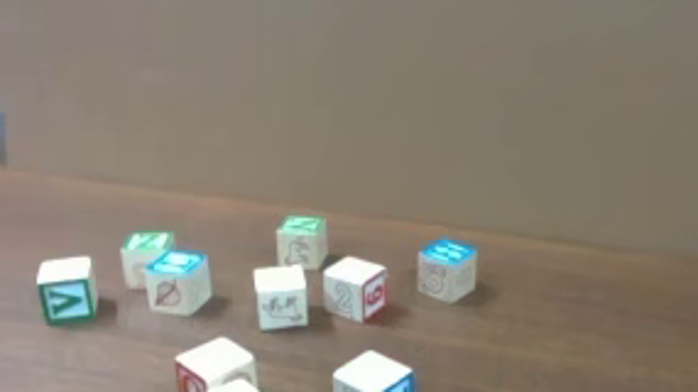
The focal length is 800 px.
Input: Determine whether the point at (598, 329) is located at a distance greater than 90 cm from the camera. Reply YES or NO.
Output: NO
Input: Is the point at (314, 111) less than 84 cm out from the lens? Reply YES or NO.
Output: YES
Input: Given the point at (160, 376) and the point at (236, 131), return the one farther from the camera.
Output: point at (236, 131)
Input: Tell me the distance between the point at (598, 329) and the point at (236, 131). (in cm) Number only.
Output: 36.0
